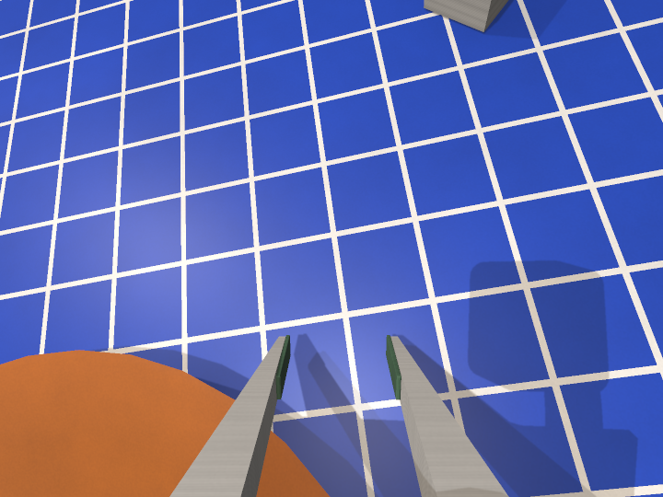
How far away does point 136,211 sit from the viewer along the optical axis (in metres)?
0.18

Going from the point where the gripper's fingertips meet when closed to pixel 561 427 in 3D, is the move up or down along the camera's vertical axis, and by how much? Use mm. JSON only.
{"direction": "down", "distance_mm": 24}

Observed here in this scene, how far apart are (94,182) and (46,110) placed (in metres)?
0.06

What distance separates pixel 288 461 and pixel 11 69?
0.864ft

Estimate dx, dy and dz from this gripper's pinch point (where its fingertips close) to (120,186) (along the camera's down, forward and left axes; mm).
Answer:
(-64, 49, 103)

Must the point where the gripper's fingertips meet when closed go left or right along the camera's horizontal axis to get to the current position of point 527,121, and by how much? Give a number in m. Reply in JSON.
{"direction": "right", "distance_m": 0.077}

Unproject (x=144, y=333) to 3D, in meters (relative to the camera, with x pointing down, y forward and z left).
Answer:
(0.035, 0.162, 0.078)

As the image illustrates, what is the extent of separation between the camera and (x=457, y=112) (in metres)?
0.17

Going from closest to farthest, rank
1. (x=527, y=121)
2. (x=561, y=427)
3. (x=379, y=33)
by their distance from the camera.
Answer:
(x=561, y=427)
(x=527, y=121)
(x=379, y=33)

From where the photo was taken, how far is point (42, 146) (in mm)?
204

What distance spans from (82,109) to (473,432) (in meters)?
0.24

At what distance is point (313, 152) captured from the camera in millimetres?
173

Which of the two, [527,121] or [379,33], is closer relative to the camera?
[527,121]

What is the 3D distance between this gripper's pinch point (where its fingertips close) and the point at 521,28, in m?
0.16

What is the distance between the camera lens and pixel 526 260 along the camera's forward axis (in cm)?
14.3

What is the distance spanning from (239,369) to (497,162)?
13.0 centimetres

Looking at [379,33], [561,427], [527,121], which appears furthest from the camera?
[379,33]

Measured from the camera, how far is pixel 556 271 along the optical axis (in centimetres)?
14.0

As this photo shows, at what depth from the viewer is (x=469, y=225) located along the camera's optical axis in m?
0.15

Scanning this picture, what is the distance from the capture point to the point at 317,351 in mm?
147

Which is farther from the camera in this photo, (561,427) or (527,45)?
(527,45)

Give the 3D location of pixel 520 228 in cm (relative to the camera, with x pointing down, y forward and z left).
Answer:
(-0.7, 14.7, -7.1)

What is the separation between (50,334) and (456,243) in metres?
0.17

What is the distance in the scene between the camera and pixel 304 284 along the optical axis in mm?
156

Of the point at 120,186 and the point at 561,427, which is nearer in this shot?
the point at 561,427

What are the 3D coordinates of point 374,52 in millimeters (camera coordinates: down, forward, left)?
(-92, 183, -20)

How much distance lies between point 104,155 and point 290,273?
11.7 cm
